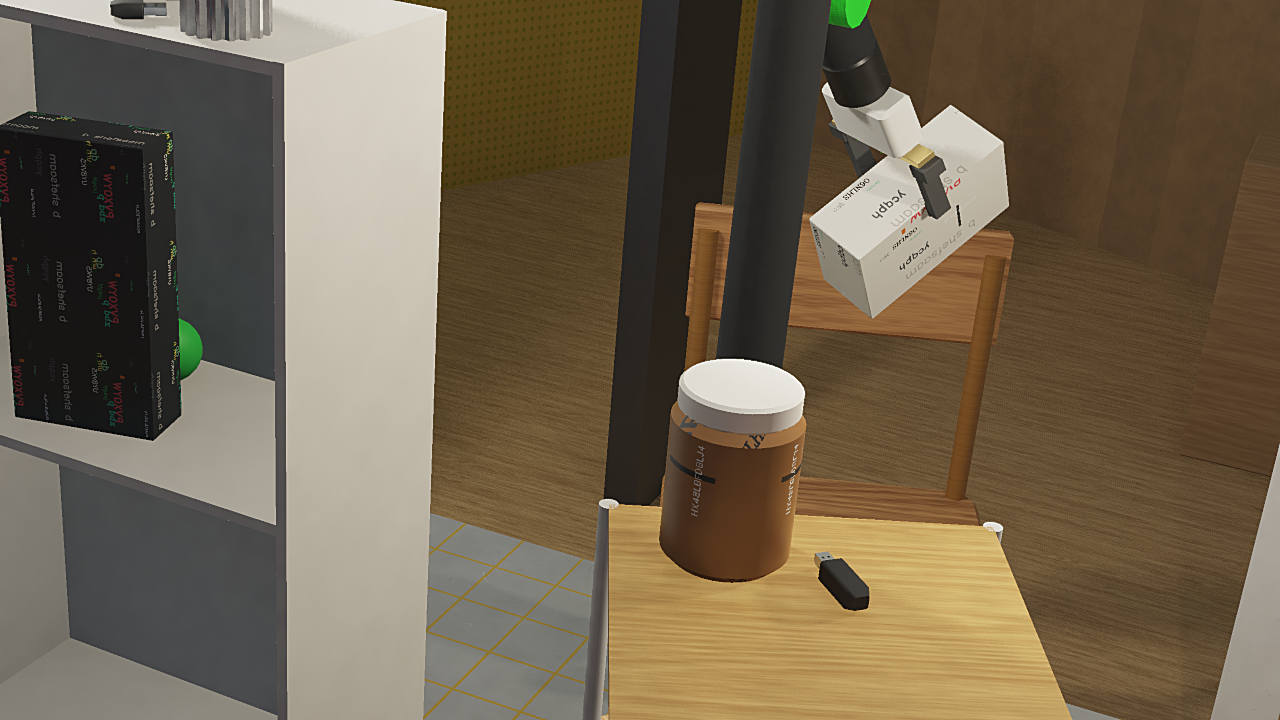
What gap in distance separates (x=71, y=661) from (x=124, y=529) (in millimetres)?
121

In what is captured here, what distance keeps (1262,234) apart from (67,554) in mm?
2763

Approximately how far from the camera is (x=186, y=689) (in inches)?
50.77

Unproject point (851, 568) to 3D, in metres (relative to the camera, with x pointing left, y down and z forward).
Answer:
(-0.112, 0.111, 0.930)

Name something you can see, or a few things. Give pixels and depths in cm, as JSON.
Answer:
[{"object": "box", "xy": [91, 273], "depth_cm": 103.4}]

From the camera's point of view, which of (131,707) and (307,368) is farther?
(131,707)

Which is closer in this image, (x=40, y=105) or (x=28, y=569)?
(x=40, y=105)

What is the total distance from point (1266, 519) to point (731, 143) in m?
3.373

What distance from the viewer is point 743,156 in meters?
1.220

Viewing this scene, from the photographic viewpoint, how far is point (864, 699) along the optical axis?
0.841 metres

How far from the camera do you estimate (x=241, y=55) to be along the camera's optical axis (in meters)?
0.889

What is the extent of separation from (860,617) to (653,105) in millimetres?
2117

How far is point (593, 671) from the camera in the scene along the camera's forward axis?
1.040 metres

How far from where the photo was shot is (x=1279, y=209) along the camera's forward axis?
11.313 feet

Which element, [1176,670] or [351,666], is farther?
[1176,670]

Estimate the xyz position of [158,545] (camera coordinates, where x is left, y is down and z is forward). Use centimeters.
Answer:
(34.7, 13.4, 126.3)

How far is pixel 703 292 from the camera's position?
92.14 inches

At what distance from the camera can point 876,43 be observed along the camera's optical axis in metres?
1.432
